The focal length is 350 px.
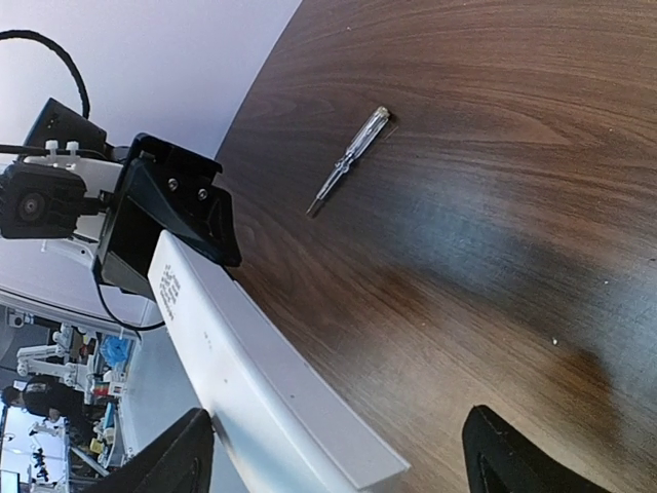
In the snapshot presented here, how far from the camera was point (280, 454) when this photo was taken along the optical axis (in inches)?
2.70

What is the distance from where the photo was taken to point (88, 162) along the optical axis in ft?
0.556

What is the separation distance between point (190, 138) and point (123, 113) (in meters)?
0.150

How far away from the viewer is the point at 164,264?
0.143m

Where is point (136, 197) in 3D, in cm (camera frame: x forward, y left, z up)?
(16.5, 10.6, 2.5)

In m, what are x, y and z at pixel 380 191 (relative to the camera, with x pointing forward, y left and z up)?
(0.292, -0.040, 0.045)

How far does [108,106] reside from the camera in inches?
21.29

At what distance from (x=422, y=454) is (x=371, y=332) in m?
0.098

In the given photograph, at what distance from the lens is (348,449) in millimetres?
68

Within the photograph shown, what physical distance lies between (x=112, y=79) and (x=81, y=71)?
2.71 inches

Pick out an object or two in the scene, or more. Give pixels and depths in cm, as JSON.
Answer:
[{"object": "remote control", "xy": [257, 380], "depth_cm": 8.2}, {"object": "thin screwdriver", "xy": [349, 161], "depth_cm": 32.7}]

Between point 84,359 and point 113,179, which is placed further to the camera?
point 84,359

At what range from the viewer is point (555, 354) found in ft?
0.508

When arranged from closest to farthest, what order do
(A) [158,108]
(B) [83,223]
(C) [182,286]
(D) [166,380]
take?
(C) [182,286], (B) [83,223], (D) [166,380], (A) [158,108]

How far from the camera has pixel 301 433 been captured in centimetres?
6.8

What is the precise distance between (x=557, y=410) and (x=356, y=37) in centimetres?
45.4

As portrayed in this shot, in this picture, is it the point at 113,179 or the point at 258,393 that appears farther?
the point at 113,179

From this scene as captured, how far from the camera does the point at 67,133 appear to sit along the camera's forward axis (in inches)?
7.46
